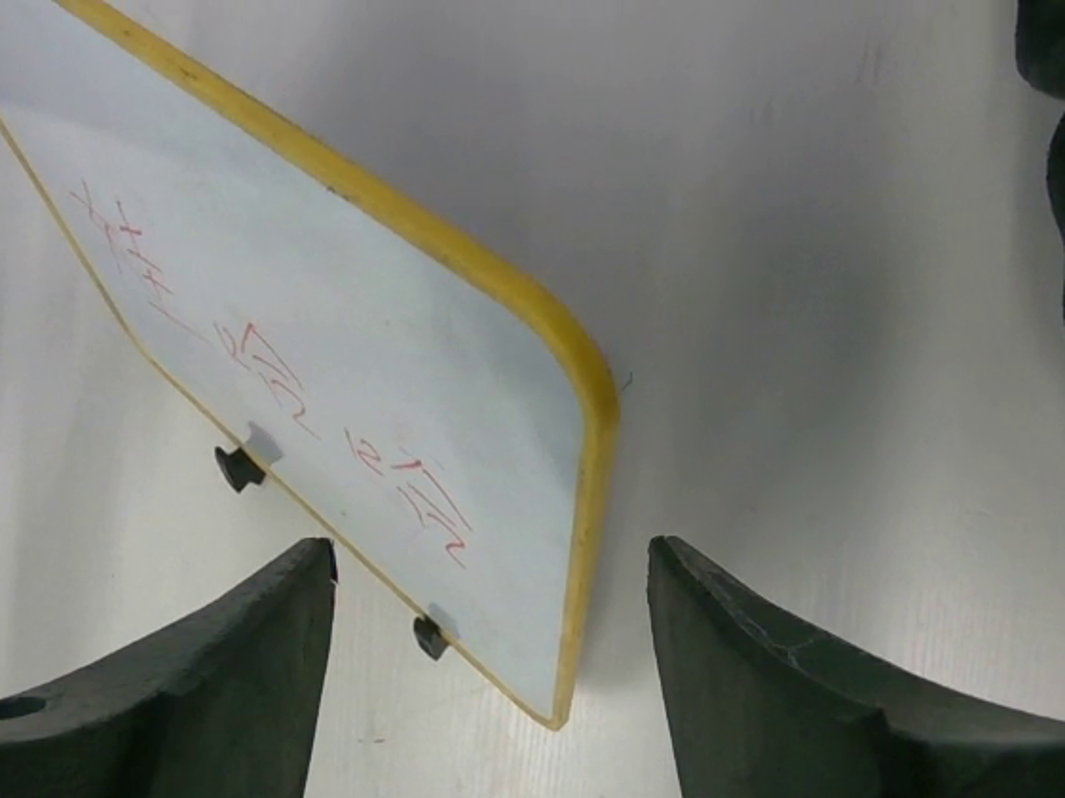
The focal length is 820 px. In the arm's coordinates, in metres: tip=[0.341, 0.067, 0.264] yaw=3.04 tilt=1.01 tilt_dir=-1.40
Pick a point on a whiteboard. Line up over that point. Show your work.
Whiteboard: at (390, 365)
Spot straight below the gripper: (584, 541)
Offset right in the image ≈ -0.053 m
Offset up in the image ≈ 0.047 m
Image right, in the arm's axes = (cos(yaw), sin(yaw)) = (cos(3.04), sin(3.04)) = (-0.995, 0.101)
Image up, in the arm's axes = (-sin(yaw), cos(yaw)) = (-0.101, -0.995)
Move = offset right × image right + offset up × image up = -0.053 × (-0.995, 0.101) + 0.047 × (-0.101, -0.995) = (0.048, -0.052) m
Goal = tip + move = (0.341, 0.067) + (0.048, -0.052) = (0.389, 0.015) m
Distance to move = √(0.048² + (-0.052)²) = 0.071 m
Already lined up (within 0.02 m)? 0.071 ≥ 0.02, so no
